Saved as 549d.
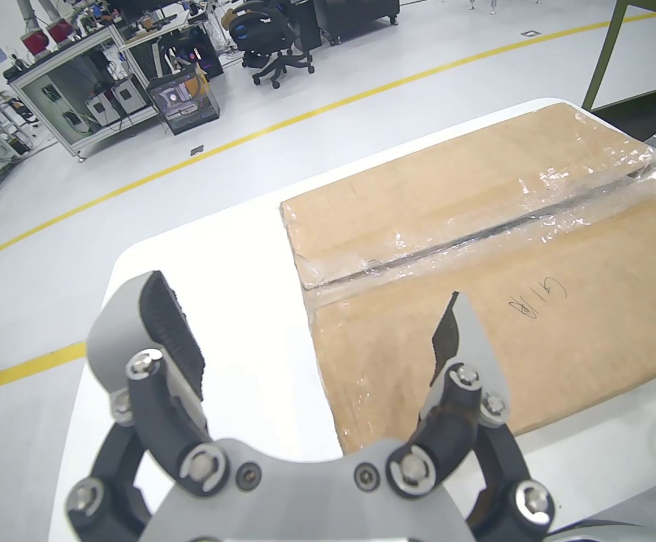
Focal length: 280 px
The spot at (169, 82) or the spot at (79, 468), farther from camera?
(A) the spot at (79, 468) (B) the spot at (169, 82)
B
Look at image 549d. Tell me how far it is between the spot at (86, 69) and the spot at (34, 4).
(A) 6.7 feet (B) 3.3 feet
B
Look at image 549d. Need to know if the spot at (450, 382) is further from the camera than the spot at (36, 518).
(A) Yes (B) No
B
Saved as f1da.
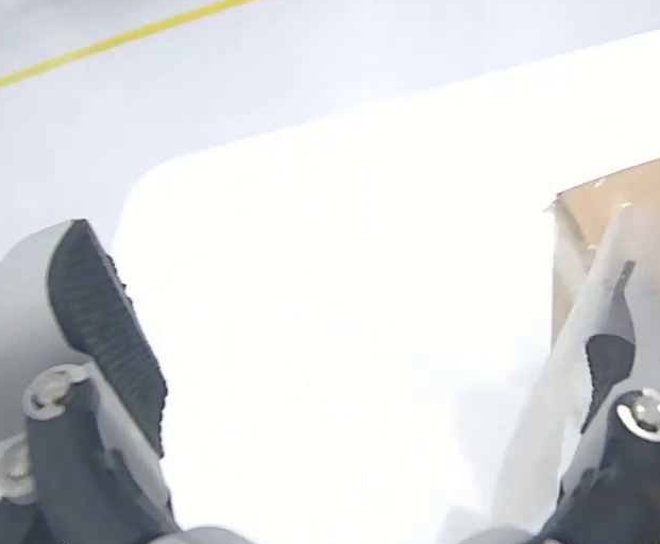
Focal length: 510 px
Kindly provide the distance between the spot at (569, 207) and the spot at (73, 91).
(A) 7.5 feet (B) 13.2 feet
A
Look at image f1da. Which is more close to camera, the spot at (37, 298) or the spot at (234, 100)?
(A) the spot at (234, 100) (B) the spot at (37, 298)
B
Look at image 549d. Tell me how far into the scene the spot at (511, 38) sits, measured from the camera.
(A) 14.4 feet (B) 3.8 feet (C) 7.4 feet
C
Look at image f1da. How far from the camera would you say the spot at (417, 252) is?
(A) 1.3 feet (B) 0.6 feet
A
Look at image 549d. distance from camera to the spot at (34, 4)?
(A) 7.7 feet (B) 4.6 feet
A
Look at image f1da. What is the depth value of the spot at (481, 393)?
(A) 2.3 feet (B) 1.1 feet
B
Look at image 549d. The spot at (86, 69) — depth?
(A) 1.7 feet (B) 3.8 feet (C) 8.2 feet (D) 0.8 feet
C
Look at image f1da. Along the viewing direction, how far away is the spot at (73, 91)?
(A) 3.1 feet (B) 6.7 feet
B
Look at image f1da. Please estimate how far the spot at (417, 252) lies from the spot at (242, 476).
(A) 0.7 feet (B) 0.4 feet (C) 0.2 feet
A
